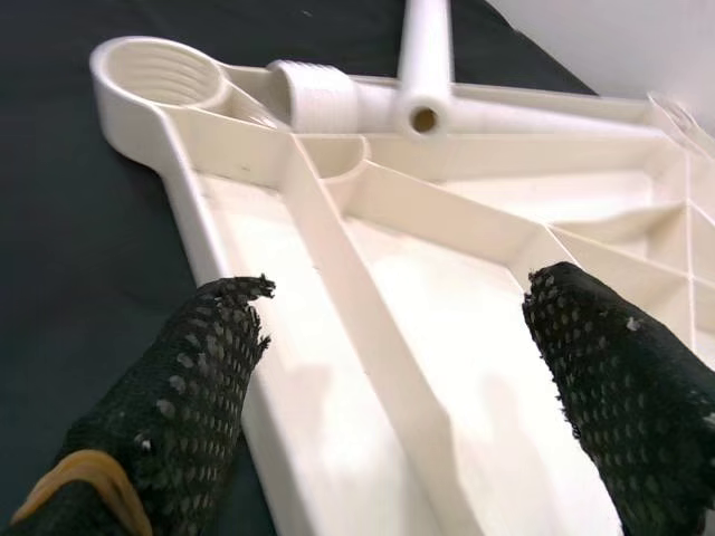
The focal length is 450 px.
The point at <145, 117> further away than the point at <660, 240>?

no

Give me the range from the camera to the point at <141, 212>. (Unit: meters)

0.192 metres

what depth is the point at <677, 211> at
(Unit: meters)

0.272 metres

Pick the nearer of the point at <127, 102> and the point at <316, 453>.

the point at <316, 453>

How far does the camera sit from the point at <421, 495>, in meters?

0.142 metres

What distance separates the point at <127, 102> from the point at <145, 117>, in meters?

0.009 metres

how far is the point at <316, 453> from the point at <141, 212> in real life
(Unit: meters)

0.126 metres

